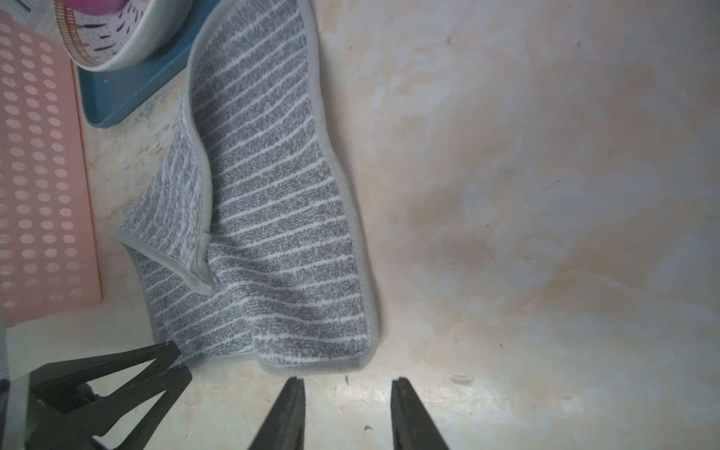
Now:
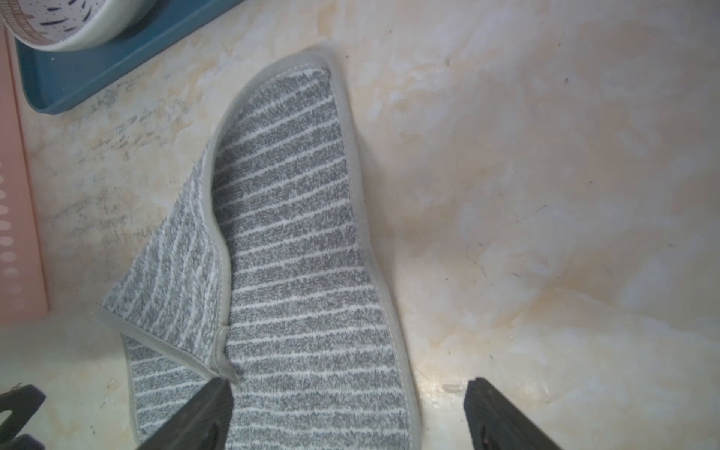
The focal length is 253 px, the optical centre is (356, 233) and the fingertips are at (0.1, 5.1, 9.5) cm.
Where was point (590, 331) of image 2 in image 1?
[613, 317]
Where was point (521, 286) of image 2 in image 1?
[532, 269]
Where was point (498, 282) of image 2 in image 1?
[507, 265]
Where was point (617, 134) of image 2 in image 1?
[637, 98]
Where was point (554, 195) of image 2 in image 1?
[566, 170]
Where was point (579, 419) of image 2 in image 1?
[602, 417]
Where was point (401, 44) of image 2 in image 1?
[402, 28]
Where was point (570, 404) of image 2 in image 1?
[592, 400]
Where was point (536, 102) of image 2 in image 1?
[545, 72]
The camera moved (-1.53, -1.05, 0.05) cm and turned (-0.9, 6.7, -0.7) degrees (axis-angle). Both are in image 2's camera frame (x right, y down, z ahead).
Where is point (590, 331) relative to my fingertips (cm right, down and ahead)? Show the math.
Same point in image 1: (613, 317)
Lens distortion: small
With the camera's turn undone = (613, 317) rotated by (0.9, -6.7, 0.7) degrees = (557, 307)
Shift in x = 557 - 590 = -33 px
Pixels from centre = 557 - 356 = 201 px
Depth = (focal length * move right - pixels from centre * move ahead) / shift = (253 * (-1.53) - 201 * 0.05) / (-33) = (-387.09 - 10.05) / (-33) = -397.14 / (-33) = 12.0 cm
Right of the camera ~ 11.2 cm
Down from the camera ~ 4.3 cm
Offset = (right, down, depth) - fingertips = (11.2, 4.3, 12.0) - (0.1, 5.1, 9.5) = (11.1, -0.8, 2.5) cm
Would the fingertips close on that exact spot? no
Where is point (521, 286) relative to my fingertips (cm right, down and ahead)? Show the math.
Same point in image 1: (532, 269)
Lens distortion: small
With the camera's turn undone = (532, 269) rotated by (0.9, -6.7, 0.7) degrees = (491, 264)
Shift in x = 491 - 521 = -30 px
Pixels from centre = 491 - 356 = 135 px
Depth = (focal length * move right - pixels from centre * move ahead) / shift = (253 * (-1.53) - 135 * 0.05) / (-30) = (-387.09 - 6.75) / (-30) = -393.84 / (-30) = 13.1 cm
Right of the camera ~ 8.6 cm
Down from the camera ~ 2.6 cm
Offset = (right, down, depth) - fingertips = (8.6, 2.6, 13.1) - (0.1, 5.1, 9.5) = (8.5, -2.5, 3.6) cm
Would the fingertips close on that exact spot? no
